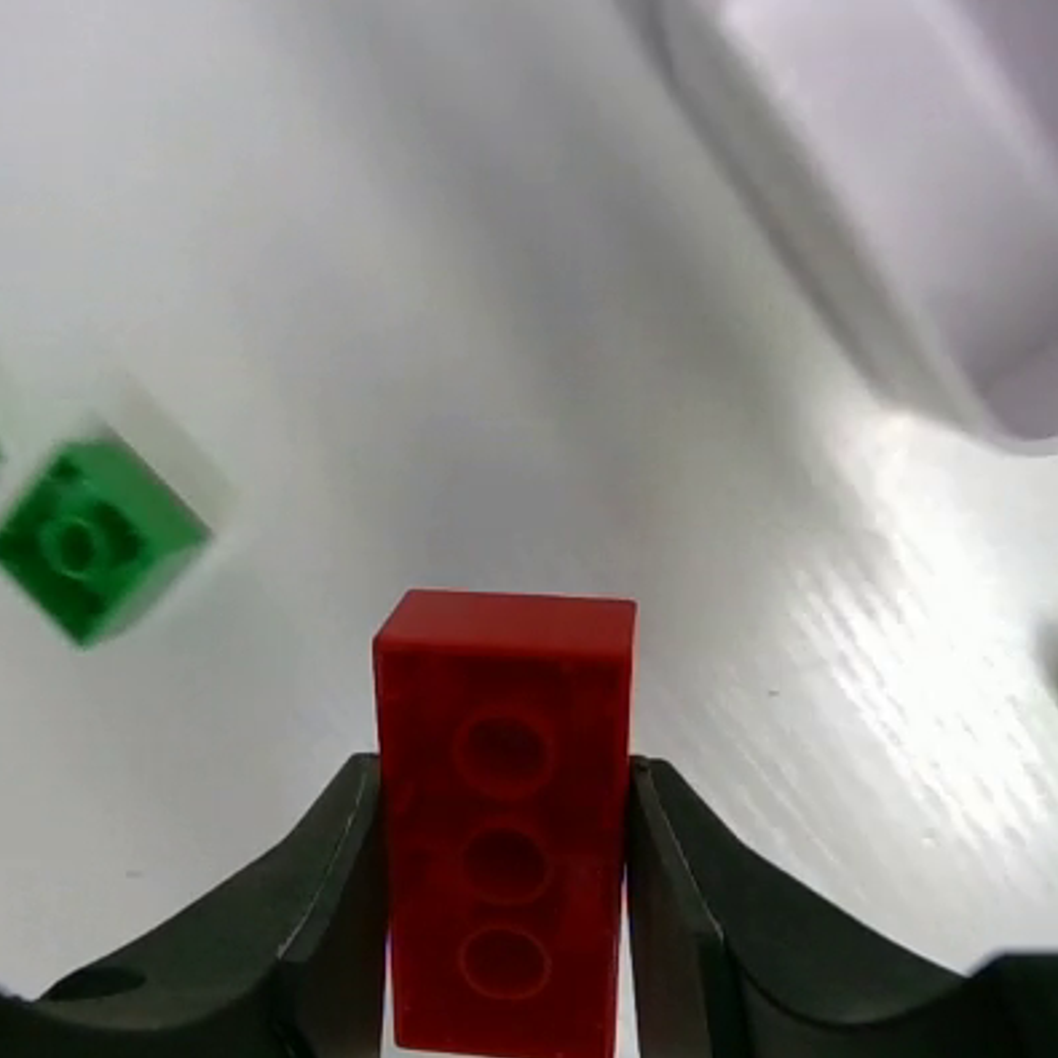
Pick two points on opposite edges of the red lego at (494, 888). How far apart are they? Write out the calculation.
Physical size ~ 6.4 cm
Edges: (488, 1055), (506, 594)
Size in the image = sqrt((506 - 488)**2 + (1055 - 594)**2) = 461 px
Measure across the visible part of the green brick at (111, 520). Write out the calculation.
Physical size ~ 3.7 cm
Edges: (34, 598), (157, 475)
Size in the image = sqrt((157 - 34)**2 + (598 - 475)**2) = 174 px
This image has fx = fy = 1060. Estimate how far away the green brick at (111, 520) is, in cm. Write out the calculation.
Depth = focal length * physical size / size in the image = 1060 * 3.7 / 174 = 22.5 cm
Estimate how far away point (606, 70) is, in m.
0.203
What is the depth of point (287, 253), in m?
0.221
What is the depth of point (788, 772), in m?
0.228
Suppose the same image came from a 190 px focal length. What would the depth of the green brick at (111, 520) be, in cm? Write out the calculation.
Depth = focal length * physical size / size in the image = 190 * 3.7 / 174 = 4.0 cm
